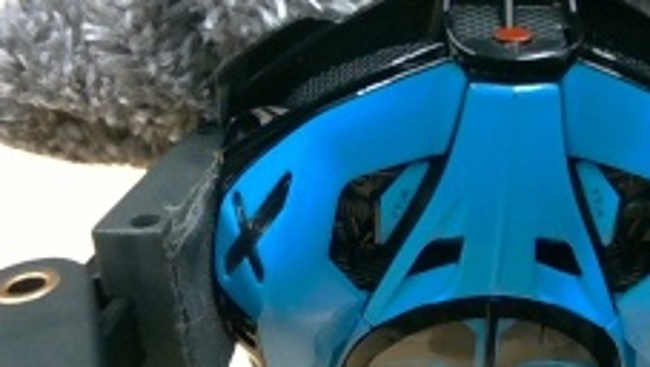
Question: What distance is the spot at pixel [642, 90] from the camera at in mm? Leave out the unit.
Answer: 65

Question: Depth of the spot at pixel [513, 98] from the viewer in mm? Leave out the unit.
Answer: 65

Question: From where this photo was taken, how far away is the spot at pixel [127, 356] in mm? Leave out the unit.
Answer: 80

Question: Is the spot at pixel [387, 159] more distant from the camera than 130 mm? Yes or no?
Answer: no

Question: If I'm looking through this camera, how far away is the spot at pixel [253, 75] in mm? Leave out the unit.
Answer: 85

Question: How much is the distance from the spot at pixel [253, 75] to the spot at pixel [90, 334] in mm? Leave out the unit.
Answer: 37

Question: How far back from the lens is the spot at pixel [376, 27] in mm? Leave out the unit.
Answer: 75

